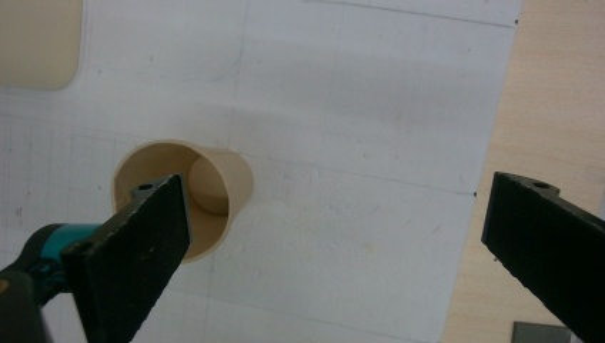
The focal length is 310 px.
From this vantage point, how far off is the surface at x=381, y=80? 23.2 cm
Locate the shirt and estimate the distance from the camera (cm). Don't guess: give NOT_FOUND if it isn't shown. NOT_FOUND
